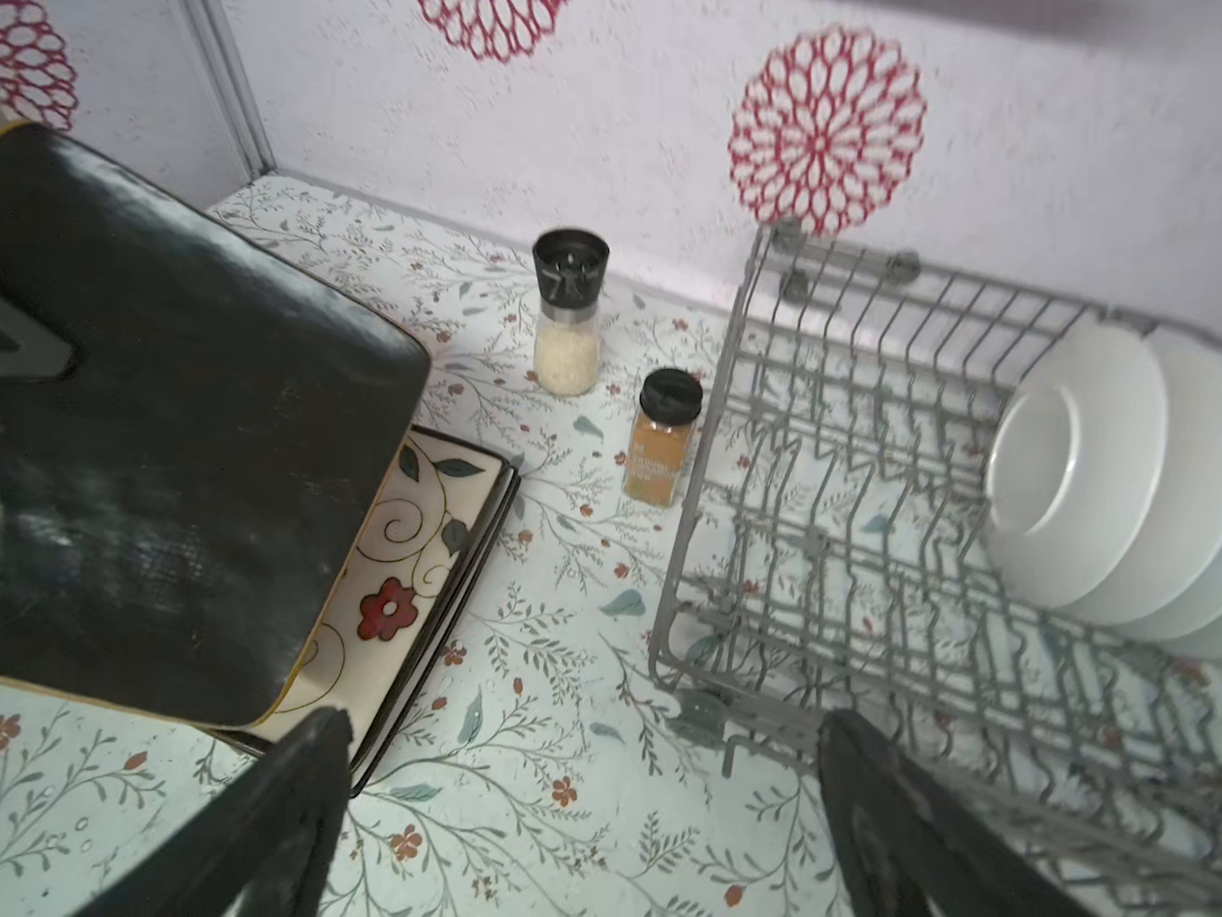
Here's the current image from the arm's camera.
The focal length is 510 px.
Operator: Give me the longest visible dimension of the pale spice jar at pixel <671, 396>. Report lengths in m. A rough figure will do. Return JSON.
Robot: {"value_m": 0.10}
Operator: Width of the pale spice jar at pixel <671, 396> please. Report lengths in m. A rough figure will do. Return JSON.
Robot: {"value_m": 0.04}
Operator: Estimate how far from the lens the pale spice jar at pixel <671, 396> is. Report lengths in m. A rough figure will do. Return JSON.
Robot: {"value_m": 0.35}
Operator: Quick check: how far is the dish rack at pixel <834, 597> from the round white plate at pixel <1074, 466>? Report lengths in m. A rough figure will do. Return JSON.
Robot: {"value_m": 0.16}
